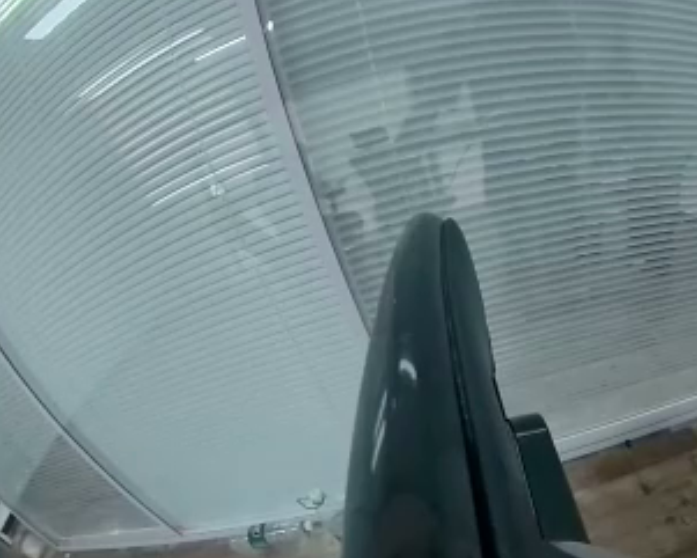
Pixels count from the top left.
(1) Is the spot at x=285, y=202 at less than 37 inches from the camera?
Solution: yes
(2) What's the z-distance of the spot at x=554, y=135 from the camera?
Solution: 25 inches
(3) Would you say the spot at x=336, y=244 is behind the spot at x=468, y=91, depth-wise, from the camera's view?
Solution: yes
(4) I need to know: is the spot at x=357, y=170 over 17 inches from the camera?
Solution: yes
(5) What's the camera's distance to the spot at x=686, y=179?
Solution: 23 inches
(6) Estimate how far from the lens the spot at x=686, y=485 is.
Solution: 23 inches
(7) What distance is there between the spot at x=686, y=485 and the spot at x=554, y=135?
Solution: 43 inches
